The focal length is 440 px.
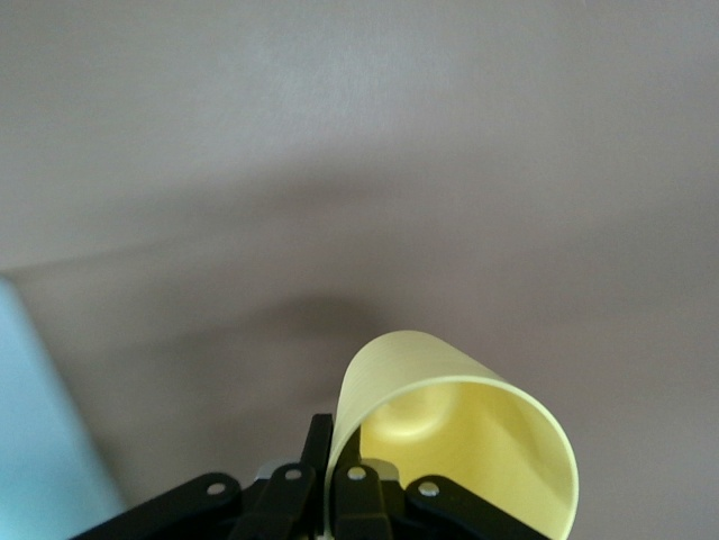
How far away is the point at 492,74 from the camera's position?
0.271 m

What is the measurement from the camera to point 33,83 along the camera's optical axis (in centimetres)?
24.6

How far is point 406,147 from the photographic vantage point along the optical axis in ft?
0.916

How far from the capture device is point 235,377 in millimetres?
316

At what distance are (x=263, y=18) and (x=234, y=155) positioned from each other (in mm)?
80

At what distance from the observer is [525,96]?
0.909ft

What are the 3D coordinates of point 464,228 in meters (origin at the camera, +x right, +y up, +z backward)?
(0.070, 0.032, -0.301)

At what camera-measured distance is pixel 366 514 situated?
0.094 meters

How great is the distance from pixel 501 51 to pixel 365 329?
0.201 meters

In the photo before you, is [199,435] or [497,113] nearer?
[497,113]

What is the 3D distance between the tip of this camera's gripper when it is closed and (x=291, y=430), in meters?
0.186

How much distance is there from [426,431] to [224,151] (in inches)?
7.88

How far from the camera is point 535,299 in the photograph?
325 mm

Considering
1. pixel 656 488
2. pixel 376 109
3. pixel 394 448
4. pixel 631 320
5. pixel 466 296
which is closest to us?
pixel 394 448

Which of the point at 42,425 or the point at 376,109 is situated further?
the point at 42,425

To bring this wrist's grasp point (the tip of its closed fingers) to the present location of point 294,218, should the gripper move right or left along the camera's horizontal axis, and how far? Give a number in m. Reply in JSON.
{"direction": "left", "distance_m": 0.034}

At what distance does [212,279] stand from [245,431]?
0.123 m

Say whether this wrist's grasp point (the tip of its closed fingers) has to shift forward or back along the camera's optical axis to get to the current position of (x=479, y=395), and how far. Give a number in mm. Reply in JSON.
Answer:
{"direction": "forward", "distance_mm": 28}

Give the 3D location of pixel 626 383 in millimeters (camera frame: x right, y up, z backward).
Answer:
(220, -90, -360)

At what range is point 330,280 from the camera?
0.301 m

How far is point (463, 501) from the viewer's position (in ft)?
0.341

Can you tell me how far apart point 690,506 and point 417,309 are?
0.353m

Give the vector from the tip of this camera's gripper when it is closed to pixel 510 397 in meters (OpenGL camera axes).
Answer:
(0.066, 0.016, 0.000)

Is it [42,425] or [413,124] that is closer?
[413,124]

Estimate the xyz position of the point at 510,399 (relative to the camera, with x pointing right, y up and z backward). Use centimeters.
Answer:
(5.6, -4.8, -16.6)

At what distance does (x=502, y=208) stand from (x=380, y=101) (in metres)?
0.110

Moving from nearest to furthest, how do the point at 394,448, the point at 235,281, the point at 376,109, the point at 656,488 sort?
the point at 394,448 < the point at 376,109 < the point at 235,281 < the point at 656,488
